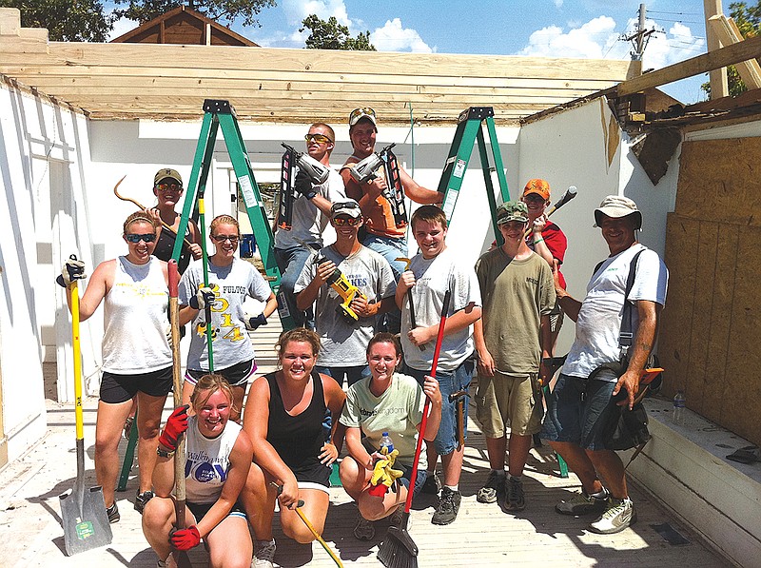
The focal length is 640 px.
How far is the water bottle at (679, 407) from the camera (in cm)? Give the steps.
Endpoints: (679, 391), (679, 425)
Real span ≈ 18.4 cm
Apparent span = 425 - 391 = 34 px
Depth = focal length * real span / apparent span = 640 * 18.4 / 34 = 346.4 cm
